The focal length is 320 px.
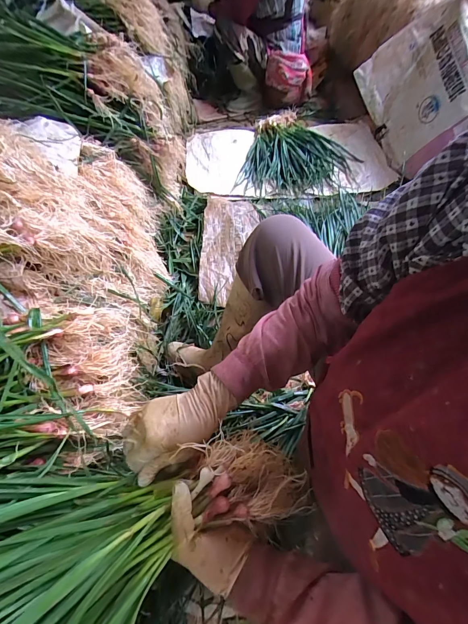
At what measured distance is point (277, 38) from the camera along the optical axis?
4.909 ft

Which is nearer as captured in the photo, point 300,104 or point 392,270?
point 392,270

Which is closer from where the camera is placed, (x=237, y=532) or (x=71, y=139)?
(x=237, y=532)

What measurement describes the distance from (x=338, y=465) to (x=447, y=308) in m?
0.169

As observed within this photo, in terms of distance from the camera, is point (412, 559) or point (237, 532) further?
point (237, 532)

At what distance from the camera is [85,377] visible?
1.624ft

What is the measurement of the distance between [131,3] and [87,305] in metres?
1.274

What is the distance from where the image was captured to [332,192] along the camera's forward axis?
1293 mm

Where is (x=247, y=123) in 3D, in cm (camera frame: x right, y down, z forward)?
(7.7, -104.2, 174.5)

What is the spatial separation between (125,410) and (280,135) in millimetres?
1416

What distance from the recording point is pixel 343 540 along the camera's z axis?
277 millimetres

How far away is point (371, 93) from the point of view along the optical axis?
52.54 inches

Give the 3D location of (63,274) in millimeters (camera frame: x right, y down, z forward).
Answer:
(-306, -68, 567)

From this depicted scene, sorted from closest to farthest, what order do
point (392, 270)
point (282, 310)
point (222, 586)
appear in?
point (392, 270) < point (222, 586) < point (282, 310)

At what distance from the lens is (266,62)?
155.8 cm

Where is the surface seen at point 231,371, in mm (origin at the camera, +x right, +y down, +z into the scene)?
(-3, 71, 376)

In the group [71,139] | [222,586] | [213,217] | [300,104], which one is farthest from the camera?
[300,104]

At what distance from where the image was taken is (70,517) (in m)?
0.323

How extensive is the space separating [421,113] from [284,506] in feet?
4.741

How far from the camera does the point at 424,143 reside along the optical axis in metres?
1.153

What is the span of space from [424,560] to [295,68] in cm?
194.5

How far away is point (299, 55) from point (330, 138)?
1.568 feet

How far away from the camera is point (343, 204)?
1088mm
